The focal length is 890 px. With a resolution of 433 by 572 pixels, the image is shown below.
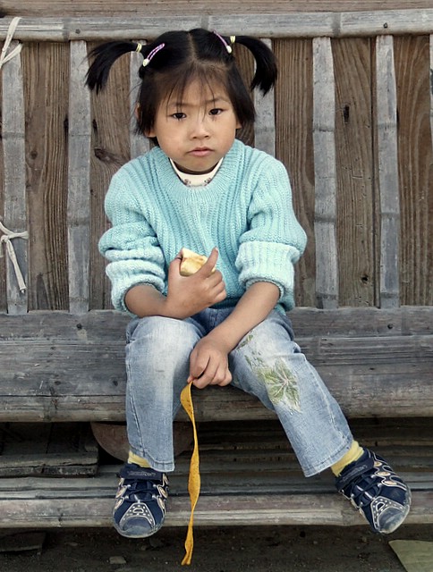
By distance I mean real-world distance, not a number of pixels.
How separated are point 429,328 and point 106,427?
1.10 meters

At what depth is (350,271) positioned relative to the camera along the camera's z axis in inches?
129

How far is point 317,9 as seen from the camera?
10.6 ft

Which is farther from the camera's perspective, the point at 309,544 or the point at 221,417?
the point at 309,544

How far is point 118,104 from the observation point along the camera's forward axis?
323cm

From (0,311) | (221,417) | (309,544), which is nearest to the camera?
(221,417)

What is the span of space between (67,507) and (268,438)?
718 millimetres

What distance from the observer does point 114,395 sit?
90.6 inches

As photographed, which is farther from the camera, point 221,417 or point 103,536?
point 103,536

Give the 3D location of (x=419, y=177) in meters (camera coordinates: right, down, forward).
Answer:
(0.74, -0.40, 3.25)

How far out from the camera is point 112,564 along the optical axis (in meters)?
2.59

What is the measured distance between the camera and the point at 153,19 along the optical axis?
314 centimetres

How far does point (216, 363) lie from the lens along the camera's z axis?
6.98 feet

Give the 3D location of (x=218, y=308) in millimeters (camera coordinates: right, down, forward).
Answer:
(6, 63, 2455)

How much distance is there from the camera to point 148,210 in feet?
8.10

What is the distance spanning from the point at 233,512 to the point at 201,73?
1.12 meters

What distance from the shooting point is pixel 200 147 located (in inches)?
92.4

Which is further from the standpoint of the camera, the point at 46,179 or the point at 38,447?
the point at 46,179

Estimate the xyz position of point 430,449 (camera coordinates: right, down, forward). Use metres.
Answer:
(0.64, 0.49, 2.67)

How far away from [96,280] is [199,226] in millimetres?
901

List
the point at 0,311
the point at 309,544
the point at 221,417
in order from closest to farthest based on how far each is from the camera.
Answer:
the point at 221,417 < the point at 309,544 < the point at 0,311

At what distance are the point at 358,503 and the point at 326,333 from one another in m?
0.78

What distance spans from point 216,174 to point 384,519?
40.2 inches
